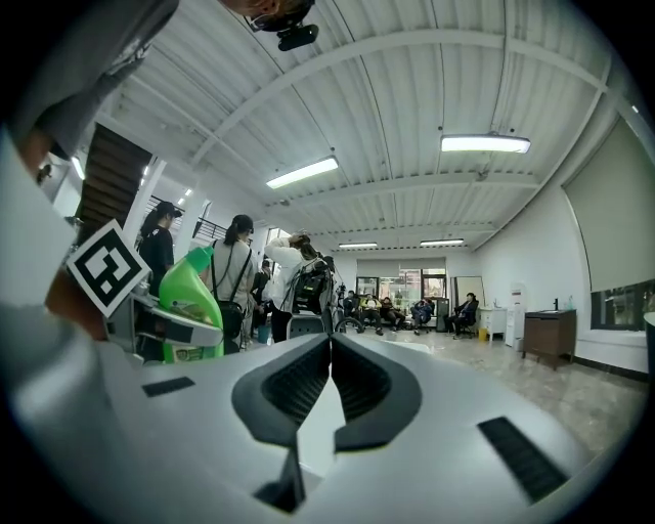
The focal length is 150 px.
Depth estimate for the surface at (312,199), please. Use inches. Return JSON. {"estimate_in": 123.6}
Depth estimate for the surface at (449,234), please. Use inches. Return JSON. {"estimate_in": 153.3}
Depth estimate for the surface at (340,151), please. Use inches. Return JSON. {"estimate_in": 80.6}
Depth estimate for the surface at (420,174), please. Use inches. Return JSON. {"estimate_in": 86.9}
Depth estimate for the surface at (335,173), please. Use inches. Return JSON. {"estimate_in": 98.6}
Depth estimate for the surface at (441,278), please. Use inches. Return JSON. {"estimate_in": 173.0}
